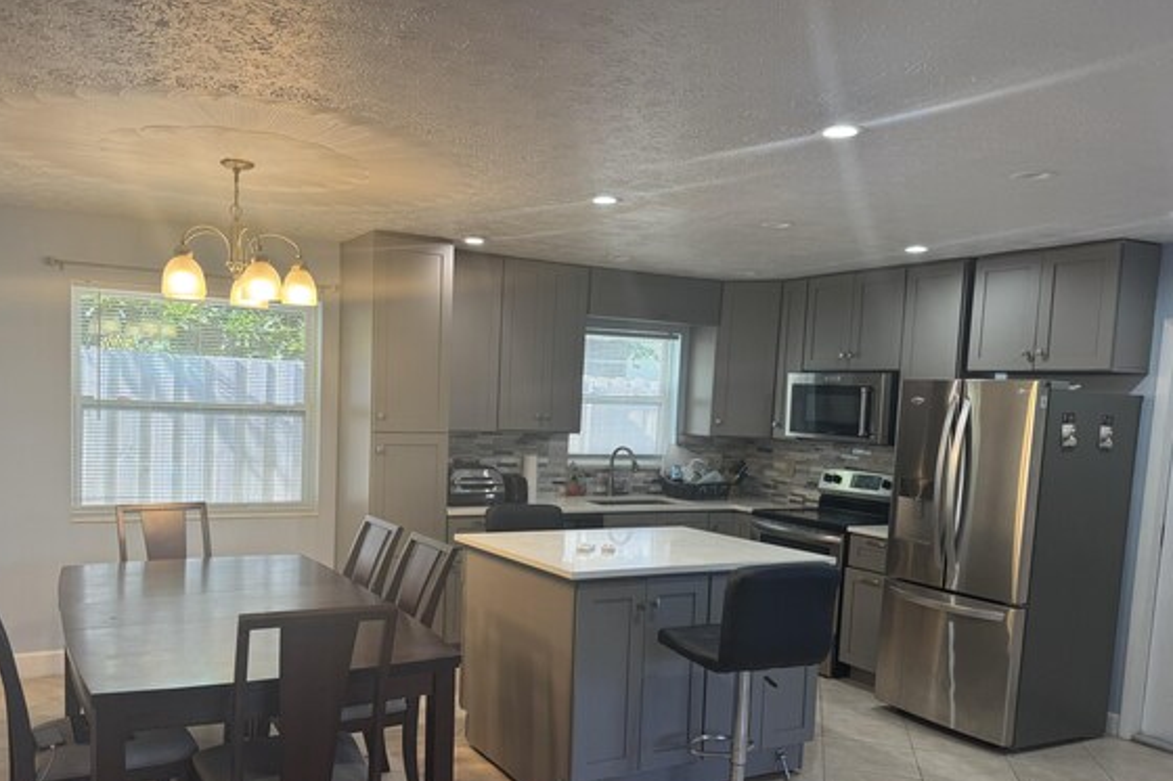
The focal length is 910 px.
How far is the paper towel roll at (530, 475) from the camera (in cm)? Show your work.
Edge pixels: (530, 452), (530, 503)
Physical span ≈ 31.2 cm
Apparent span = 503 - 452 = 51 px
Depth = focal length * physical span / apparent span = 910 * 31.2 / 51 = 556.7 cm
